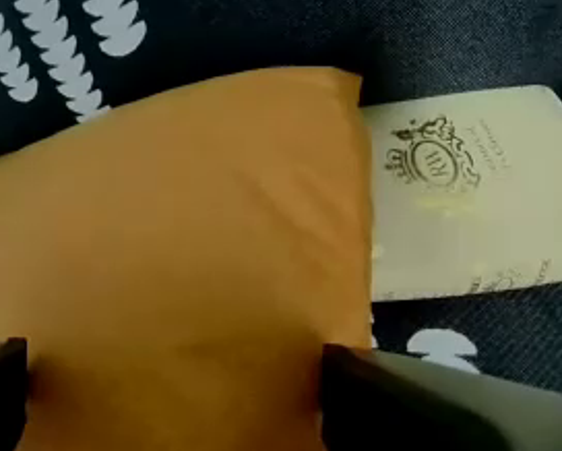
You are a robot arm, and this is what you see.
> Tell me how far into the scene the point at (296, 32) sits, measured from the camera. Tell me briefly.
0.211 m.
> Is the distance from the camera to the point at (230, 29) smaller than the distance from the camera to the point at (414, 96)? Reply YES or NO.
YES
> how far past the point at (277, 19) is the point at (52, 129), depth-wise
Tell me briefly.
About 0.055 m further away.
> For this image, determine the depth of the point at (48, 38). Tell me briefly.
Roughly 0.190 m from the viewpoint.
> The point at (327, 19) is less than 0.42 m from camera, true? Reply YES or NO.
YES
